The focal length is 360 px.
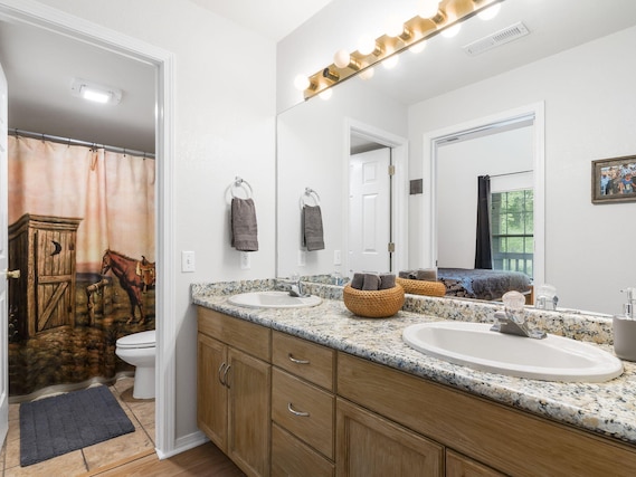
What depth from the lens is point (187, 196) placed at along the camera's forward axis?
1.91 metres

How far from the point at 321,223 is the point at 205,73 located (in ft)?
3.43

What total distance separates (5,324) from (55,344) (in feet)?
2.56

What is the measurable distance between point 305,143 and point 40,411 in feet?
7.79

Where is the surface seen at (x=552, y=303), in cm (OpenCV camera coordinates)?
(74, 21, 116)

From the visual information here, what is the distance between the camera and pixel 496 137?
1.28 meters

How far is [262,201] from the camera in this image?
7.24 feet

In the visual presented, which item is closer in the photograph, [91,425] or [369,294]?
[369,294]

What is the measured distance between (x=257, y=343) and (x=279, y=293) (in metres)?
0.62

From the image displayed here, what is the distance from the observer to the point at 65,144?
274 cm

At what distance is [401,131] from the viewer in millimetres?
1598

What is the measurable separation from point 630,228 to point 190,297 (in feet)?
5.99

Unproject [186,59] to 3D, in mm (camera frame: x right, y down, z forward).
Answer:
(-699, -946, 1919)

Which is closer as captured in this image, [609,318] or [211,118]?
[609,318]

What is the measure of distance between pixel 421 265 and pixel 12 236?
109 inches

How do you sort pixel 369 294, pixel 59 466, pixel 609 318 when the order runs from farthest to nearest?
pixel 59 466
pixel 369 294
pixel 609 318

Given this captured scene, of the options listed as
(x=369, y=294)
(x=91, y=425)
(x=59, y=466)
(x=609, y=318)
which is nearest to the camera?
(x=609, y=318)

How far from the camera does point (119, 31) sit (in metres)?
1.71

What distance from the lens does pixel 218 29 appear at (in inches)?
80.4

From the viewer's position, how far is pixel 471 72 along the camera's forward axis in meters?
1.37

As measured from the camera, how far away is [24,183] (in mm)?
2568

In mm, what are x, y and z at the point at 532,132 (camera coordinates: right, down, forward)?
(699, -346, 1199)

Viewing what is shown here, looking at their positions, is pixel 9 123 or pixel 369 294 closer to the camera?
pixel 369 294
